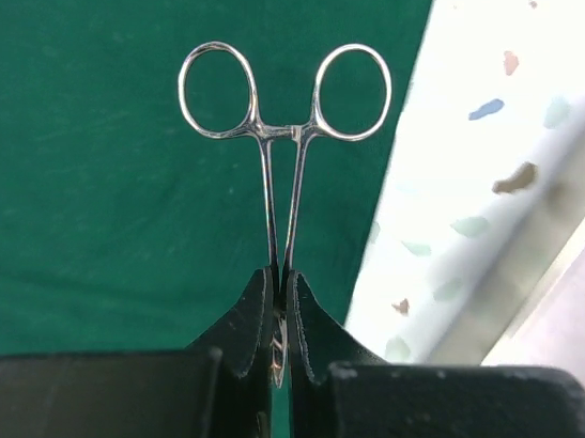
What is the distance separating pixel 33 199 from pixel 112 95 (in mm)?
61

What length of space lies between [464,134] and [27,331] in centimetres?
22.6

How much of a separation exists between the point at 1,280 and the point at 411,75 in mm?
209

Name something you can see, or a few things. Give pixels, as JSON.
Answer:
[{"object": "ring-handled clamp", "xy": [281, 131]}]

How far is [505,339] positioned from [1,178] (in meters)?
0.245

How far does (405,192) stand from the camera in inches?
7.28

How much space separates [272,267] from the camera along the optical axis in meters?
0.143

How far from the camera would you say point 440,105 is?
175 millimetres

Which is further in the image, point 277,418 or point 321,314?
point 277,418

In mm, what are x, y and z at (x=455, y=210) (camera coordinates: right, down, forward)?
(72, -3, 187)

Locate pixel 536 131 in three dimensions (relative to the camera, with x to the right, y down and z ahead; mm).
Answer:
(102, -37, 178)

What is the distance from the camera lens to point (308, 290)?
0.402 feet

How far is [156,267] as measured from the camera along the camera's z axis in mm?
193

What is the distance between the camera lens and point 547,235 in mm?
187

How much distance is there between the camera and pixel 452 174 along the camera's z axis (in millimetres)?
183

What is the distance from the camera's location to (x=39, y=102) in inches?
6.89

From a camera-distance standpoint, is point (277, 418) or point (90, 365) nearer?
point (90, 365)

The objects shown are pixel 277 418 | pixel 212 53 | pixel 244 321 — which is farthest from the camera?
pixel 277 418
